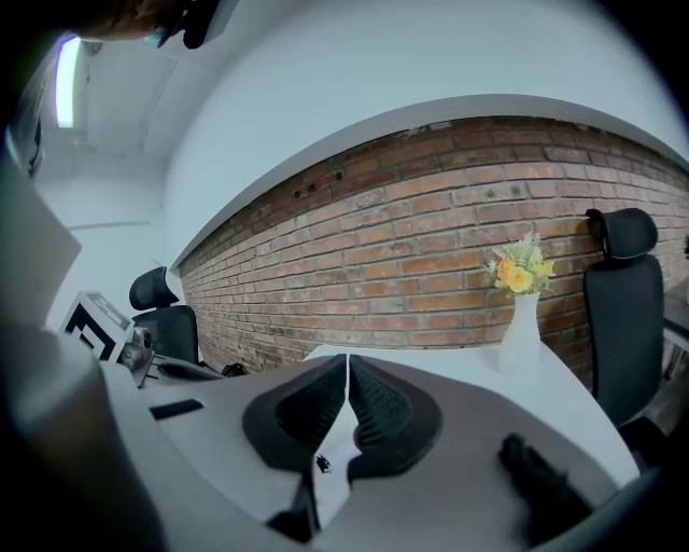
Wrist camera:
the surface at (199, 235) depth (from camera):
86.9 cm
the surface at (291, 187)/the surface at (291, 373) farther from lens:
The surface at (291, 187)
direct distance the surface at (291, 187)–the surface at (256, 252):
37.3 cm
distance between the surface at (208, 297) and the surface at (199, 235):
59.4 cm
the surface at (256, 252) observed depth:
76.7 cm
